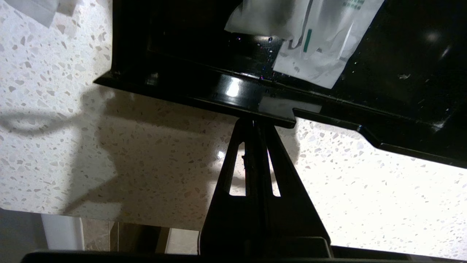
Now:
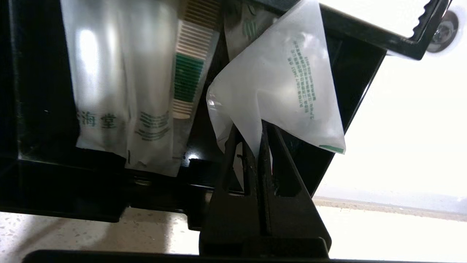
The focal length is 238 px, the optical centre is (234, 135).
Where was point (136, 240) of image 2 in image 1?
hidden
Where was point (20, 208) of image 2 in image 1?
[176, 96]
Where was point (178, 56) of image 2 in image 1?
out of view
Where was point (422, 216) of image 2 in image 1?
out of view
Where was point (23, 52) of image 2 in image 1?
out of view
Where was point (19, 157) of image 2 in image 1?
[148, 48]
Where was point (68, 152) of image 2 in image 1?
[205, 45]
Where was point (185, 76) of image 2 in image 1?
out of view
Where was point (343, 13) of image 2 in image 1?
out of view
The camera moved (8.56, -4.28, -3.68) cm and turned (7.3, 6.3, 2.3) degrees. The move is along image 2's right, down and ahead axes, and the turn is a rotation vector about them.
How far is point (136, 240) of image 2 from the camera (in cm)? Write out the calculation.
Match in image 1: hidden, so can't triangulate
Depth by eye ≈ 21.4 cm
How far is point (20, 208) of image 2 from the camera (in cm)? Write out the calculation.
Match in image 1: (176, 96)
Lens distortion: small
Without the rotation = (176, 96) rotated by (-7.3, -6.3, -2.3) degrees = (147, 129)
Shift in x = 147 - 20 = 127 px
Pixels from centre = 147 - 234 = -87 px
Depth = (focal length × move right - pixels from centre × move ahead) / shift = (238 × 8.56 - (-87) × (-3.68)) / 127 = (2037.28 - 320.16) / 127 = 1717.12 / 127 = 13.5 cm
